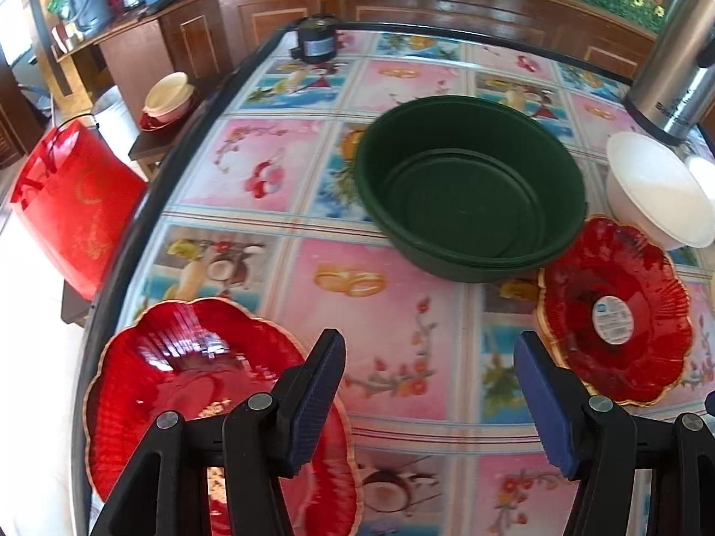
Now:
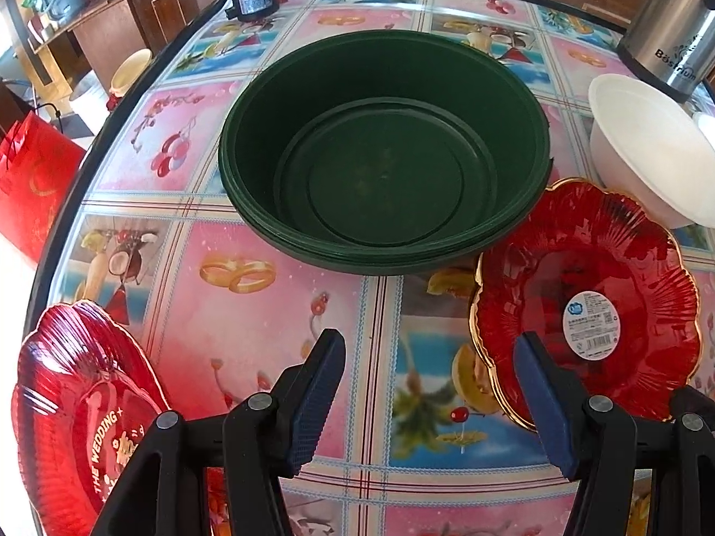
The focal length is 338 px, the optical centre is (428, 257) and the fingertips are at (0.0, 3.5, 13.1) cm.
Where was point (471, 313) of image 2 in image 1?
[539, 308]
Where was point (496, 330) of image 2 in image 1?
[554, 319]
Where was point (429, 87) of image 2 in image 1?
[490, 143]
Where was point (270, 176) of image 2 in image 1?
[377, 204]
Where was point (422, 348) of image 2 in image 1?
[501, 335]
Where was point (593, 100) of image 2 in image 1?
[609, 154]
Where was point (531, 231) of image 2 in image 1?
[570, 253]
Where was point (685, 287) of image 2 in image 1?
[678, 293]
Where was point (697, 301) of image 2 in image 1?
[688, 304]
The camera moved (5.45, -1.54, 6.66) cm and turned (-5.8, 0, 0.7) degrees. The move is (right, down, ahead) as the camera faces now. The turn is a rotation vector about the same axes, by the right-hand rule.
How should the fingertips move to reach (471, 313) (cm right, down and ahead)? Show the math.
Match in image 1: (539, 308)
Lens distortion: too large to triangulate
Depth: about 14.9 cm
Right of the camera = (x - centre x) * depth / focal length = (471 - 428) * 14.9 / 338 = 1.9 cm
Down from the camera = (y - centre y) * depth / focal length = (313 - 257) * 14.9 / 338 = 2.5 cm
Offset = (right, down, depth) - fingertips = (1.9, 2.5, 14.9) - (0.0, 3.5, 13.1) = (1.9, -1.0, 1.8) cm
Would closing now pinch that exact spot? no
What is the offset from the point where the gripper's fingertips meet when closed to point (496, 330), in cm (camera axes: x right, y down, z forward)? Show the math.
Match in image 1: (554, 319)
Lens distortion: too large to triangulate
Depth: about 15.5 cm
Right of the camera: about 3.2 cm
Down from the camera: about 3.5 cm
Offset = (right, down, depth) - fingertips = (3.2, 3.5, 15.5) - (0.0, 3.5, 13.1) = (3.2, 0.0, 2.4) cm
Would closing now pinch that exact spot? no
